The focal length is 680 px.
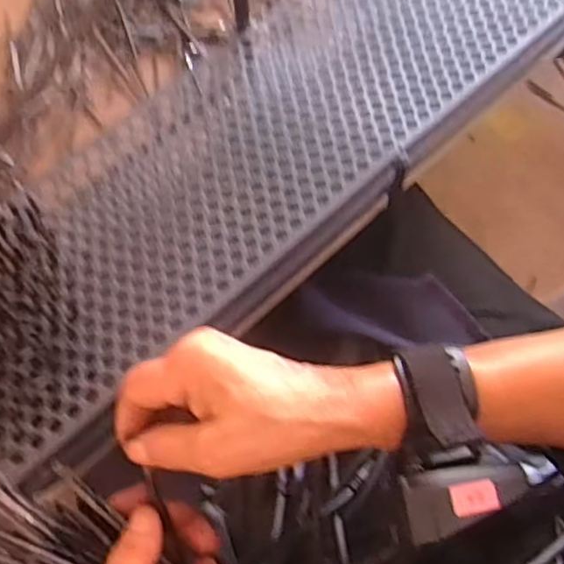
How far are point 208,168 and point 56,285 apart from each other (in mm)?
119

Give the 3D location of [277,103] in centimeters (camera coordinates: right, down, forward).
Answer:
(-0.3, -12.1, 45.2)

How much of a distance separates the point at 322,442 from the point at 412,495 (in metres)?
0.045

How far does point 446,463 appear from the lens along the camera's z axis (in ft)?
1.042

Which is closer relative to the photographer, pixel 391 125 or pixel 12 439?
pixel 12 439

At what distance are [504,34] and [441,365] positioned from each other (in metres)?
0.282

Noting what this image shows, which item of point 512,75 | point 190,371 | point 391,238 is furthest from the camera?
point 391,238

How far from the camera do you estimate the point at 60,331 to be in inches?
15.50

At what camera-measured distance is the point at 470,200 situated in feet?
3.910

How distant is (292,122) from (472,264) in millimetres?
204

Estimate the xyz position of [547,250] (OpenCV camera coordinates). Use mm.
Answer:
(436, -53, 1094)

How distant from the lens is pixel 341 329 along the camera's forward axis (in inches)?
20.13

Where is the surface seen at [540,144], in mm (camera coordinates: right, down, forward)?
(459, -245, 1176)

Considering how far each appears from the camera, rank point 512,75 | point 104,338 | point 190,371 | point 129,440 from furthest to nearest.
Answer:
1. point 512,75
2. point 104,338
3. point 129,440
4. point 190,371

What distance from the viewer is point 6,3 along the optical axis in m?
0.573

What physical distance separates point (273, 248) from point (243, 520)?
0.613 ft

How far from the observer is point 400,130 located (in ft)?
1.456

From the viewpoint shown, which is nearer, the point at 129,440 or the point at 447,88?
the point at 129,440

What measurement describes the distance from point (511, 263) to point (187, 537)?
90.5 centimetres

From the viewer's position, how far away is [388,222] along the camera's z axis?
22.16 inches

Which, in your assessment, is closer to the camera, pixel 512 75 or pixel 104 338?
pixel 104 338

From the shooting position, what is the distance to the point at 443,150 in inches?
19.85

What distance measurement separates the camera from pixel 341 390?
0.315 metres
